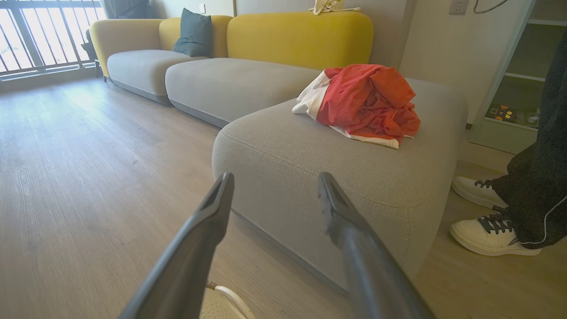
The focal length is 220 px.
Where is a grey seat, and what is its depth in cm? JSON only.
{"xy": [221, 87], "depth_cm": 116.9}
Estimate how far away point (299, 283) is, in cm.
58.0
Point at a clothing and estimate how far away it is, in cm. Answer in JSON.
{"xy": [357, 98], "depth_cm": 46.9}
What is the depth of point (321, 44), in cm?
127.4
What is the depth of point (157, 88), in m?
1.623
